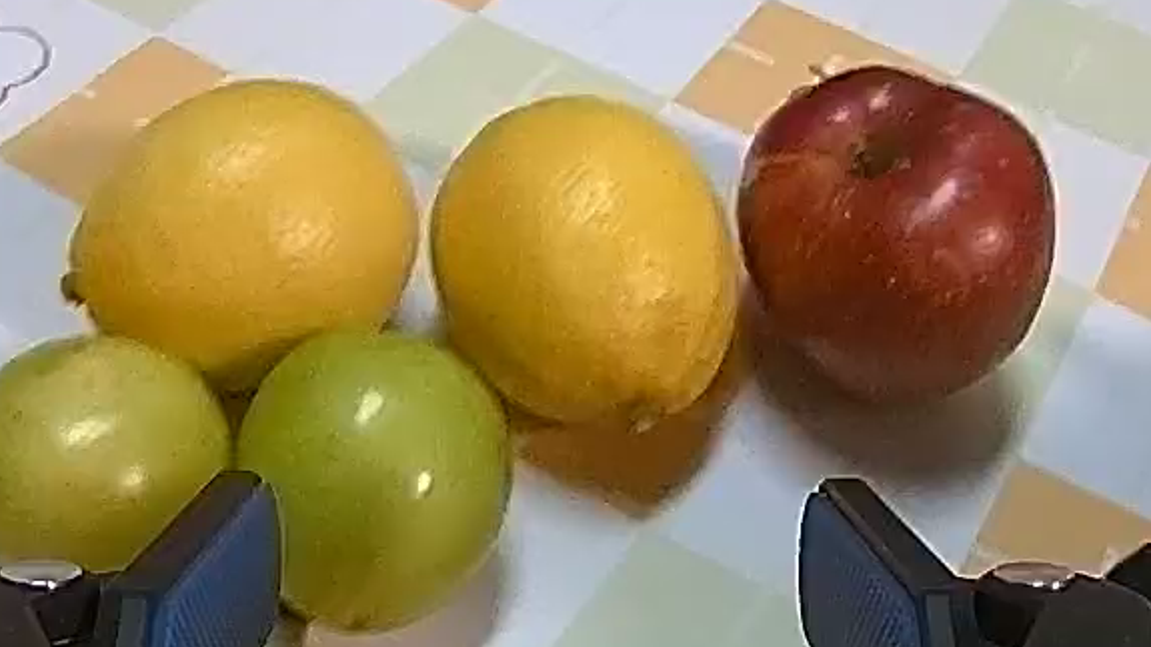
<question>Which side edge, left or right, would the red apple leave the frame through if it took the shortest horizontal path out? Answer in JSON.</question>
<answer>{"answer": "right"}</answer>
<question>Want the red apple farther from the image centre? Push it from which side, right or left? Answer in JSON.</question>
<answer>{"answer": "left"}</answer>
